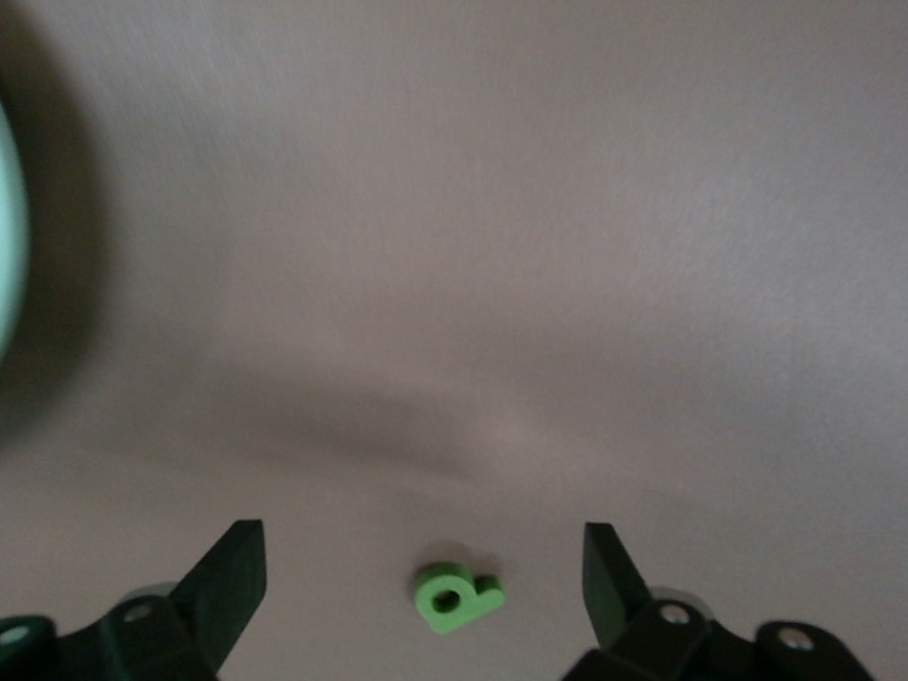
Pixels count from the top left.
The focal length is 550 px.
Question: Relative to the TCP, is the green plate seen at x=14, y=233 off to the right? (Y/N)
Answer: N

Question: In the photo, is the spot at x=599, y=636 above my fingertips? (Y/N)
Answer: N.

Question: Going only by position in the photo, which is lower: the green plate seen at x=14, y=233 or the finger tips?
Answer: The finger tips are lower in the photo.

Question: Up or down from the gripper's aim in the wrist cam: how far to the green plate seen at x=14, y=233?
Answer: The gripper's vertical error to the green plate seen at x=14, y=233, expressed in its own frame, is 9.5cm up.

